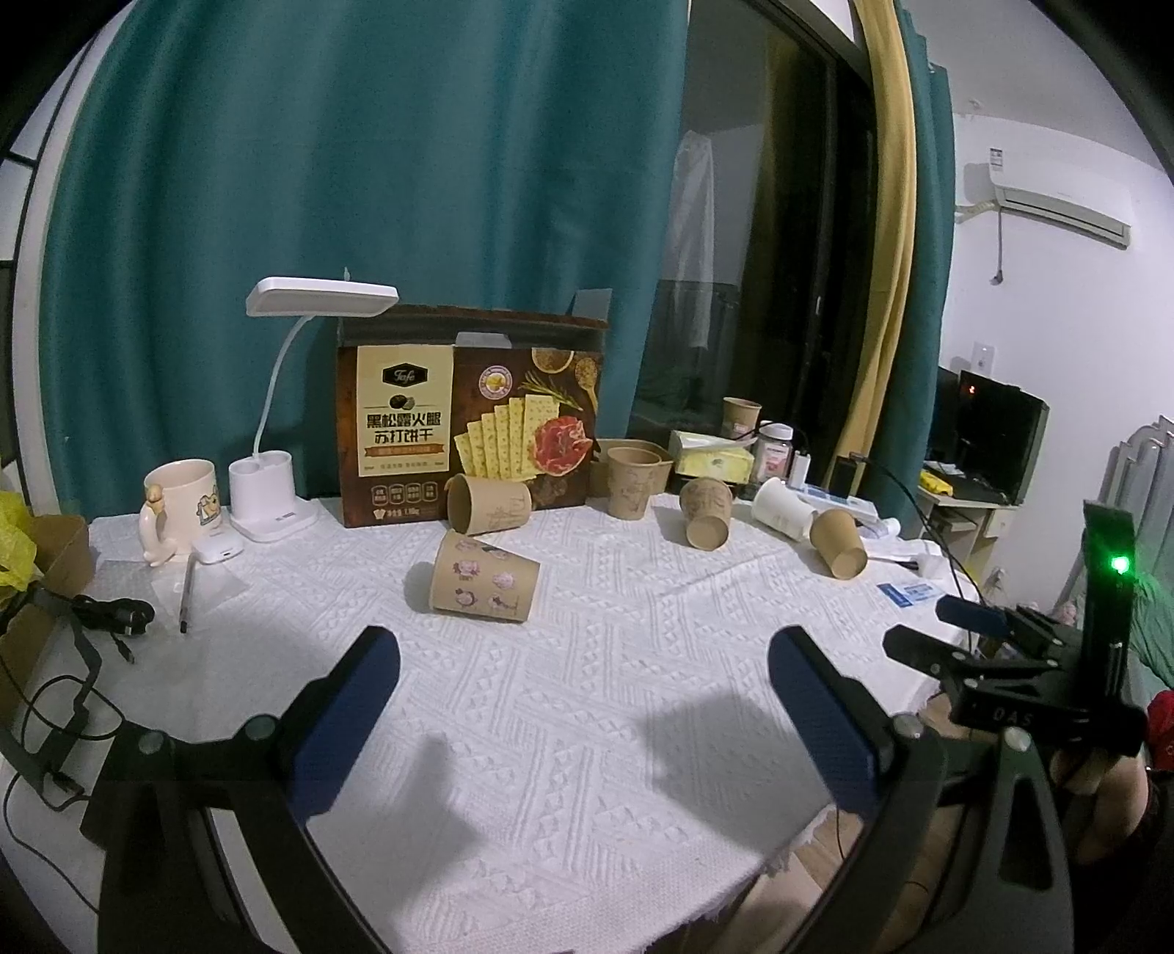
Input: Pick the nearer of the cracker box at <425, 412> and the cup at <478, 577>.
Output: cup
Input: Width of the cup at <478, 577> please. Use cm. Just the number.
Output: 6.0
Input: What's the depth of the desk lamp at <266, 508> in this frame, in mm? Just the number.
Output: 441
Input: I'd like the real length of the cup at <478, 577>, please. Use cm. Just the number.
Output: 8.5
